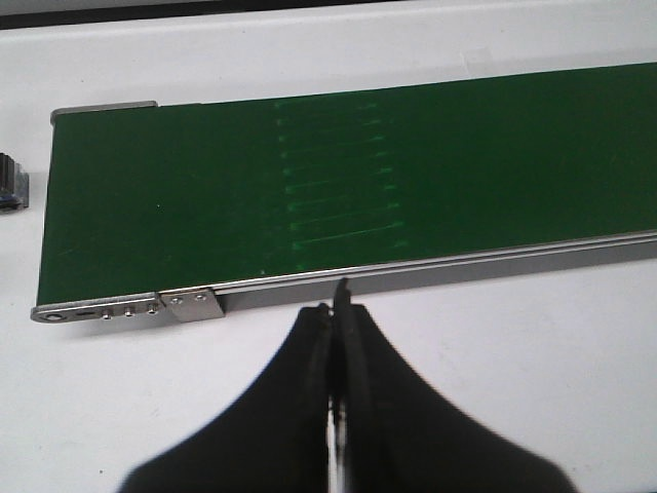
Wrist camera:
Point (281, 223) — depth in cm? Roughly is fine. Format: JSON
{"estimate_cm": 36}
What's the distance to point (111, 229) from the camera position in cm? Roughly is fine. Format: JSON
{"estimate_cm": 35}
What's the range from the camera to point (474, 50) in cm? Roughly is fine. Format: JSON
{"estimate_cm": 52}
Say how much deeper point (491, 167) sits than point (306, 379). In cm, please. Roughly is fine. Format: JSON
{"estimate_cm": 31}
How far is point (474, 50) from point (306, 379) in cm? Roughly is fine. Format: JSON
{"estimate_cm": 52}
